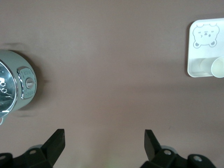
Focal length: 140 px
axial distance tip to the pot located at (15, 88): 29.0 cm.
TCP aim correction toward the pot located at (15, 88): Left by 31.6 cm, up by 2.8 cm.
